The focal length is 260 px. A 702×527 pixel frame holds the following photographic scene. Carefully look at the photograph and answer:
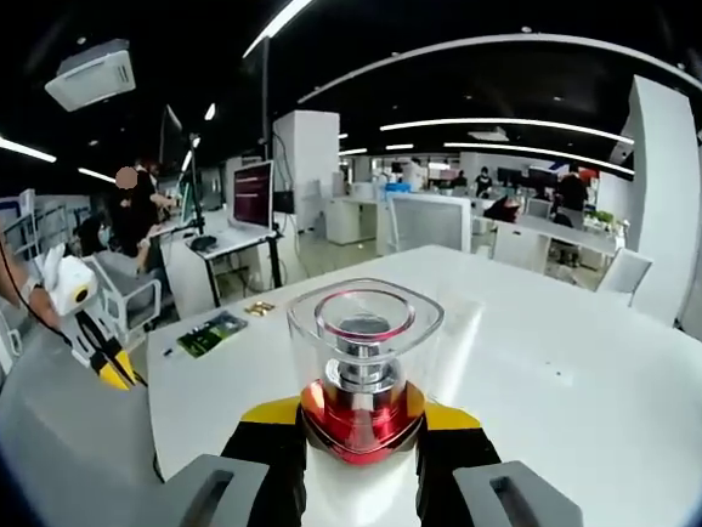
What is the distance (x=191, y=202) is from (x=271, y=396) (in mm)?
1463

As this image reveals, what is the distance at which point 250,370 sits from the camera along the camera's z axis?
38.9 cm

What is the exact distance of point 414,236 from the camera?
4.361 feet

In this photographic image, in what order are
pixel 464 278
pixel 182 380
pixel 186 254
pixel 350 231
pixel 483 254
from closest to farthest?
pixel 182 380, pixel 464 278, pixel 483 254, pixel 186 254, pixel 350 231

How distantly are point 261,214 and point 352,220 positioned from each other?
3.313 meters

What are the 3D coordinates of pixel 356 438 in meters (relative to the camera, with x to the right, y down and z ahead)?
(0.001, 0.058, 0.072)

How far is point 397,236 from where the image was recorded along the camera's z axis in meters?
1.397

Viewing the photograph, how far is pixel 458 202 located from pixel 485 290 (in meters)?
0.557

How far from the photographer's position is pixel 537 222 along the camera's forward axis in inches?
91.92

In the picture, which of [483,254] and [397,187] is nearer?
[483,254]

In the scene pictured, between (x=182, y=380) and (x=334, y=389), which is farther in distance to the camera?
(x=182, y=380)

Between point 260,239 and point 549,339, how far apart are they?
0.849 metres

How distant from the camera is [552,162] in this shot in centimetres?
397.9

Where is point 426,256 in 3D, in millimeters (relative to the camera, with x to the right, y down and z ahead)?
(300, -29, 991)

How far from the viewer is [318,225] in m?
4.805

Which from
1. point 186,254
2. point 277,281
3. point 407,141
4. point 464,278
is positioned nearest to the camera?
point 464,278

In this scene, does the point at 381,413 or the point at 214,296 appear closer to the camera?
the point at 381,413

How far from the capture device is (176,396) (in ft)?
1.015

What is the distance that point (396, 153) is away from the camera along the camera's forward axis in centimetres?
575.2

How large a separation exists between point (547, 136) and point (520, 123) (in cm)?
104.3

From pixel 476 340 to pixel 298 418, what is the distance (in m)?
0.469

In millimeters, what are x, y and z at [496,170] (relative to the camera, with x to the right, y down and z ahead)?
(3164, -2128, 4785)

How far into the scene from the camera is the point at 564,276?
2.466 metres
